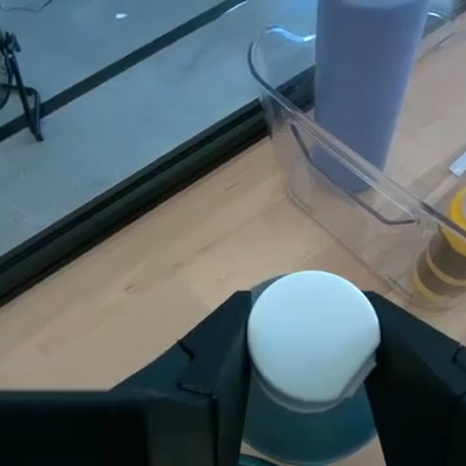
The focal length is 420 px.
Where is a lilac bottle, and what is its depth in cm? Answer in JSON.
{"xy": [370, 30], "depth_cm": 17.7}
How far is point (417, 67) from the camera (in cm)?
33.8
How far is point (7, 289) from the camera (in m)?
0.265
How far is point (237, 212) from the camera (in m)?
0.289
